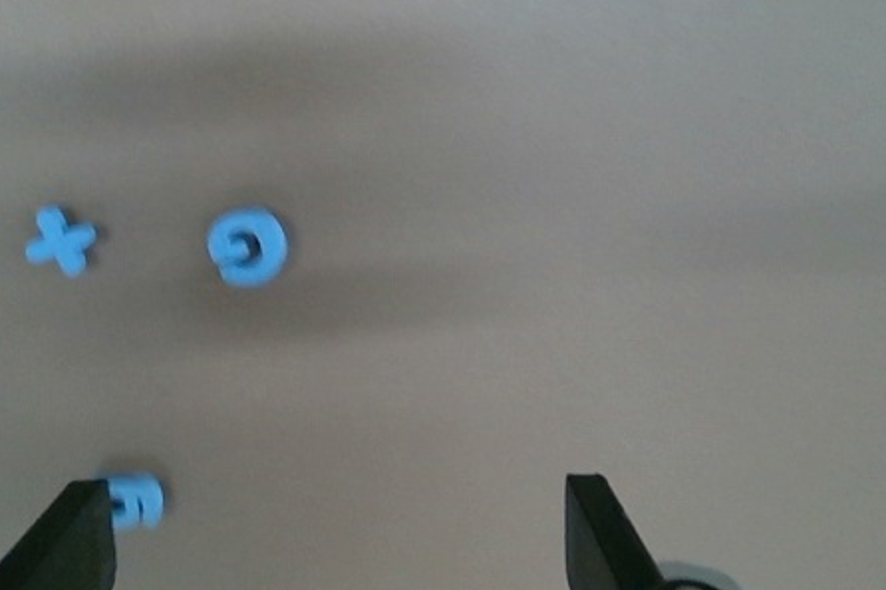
Operator: In the direction the gripper is pointing, how far off is the blue E-shape at (247, 237)?
Robot: 172 mm from the fingertips.
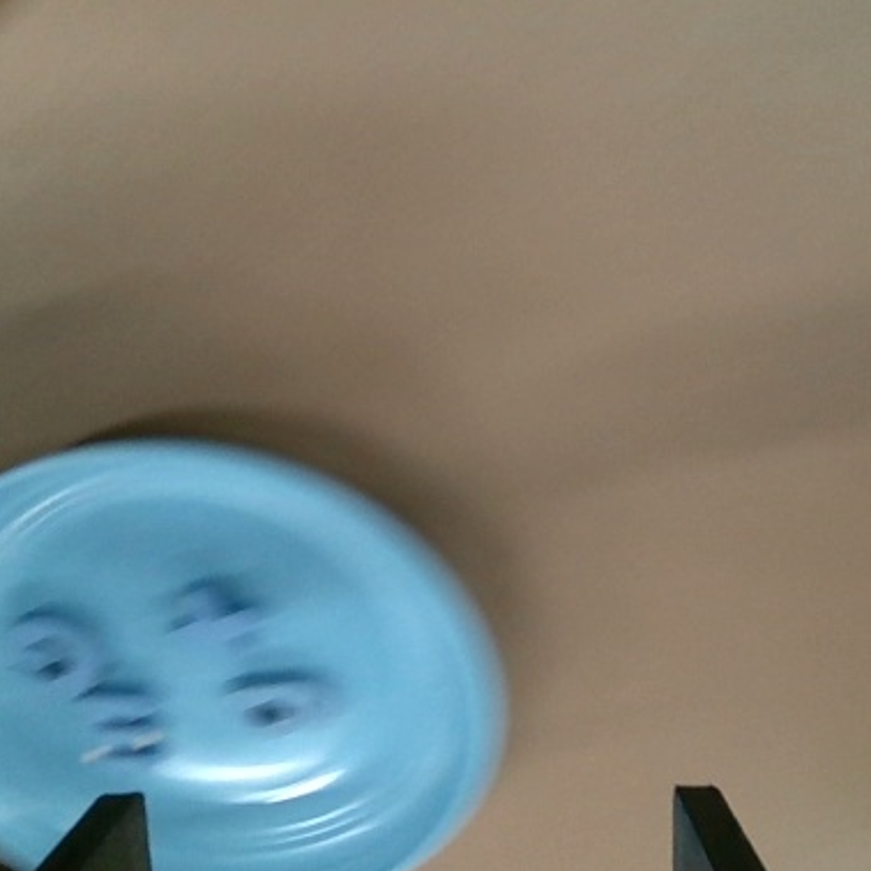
Operator: In the direction the gripper is pointing, how far off is the blue plate at (192, 625)?
Robot: 131 mm from the fingertips.
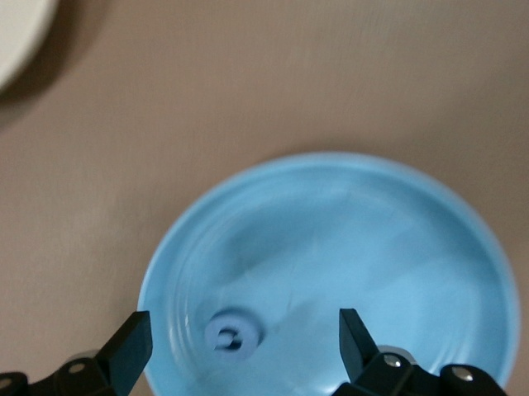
Operator: In the direction the gripper is pointing, how far off is the blue plate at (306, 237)?
Robot: 20 mm from the fingertips.
